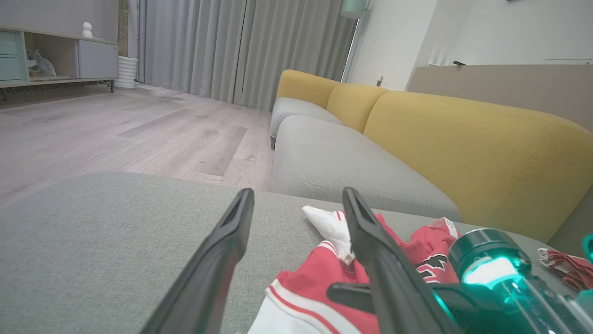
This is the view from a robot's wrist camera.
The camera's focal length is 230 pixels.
The spot at (178, 84) — depth? Tell me briefly.

Estimated at 322.3 centimeters.

From the camera's viewpoint, is the spot at (357, 61) closer in than the spot at (515, 36)?

No

depth of the spot at (191, 173)
Tell me briefly.

Looks like 116.2 centimeters.

What's the distance to the spot at (456, 56) from the camera position? Tell me briefly.

I'd say 160.6 centimeters.

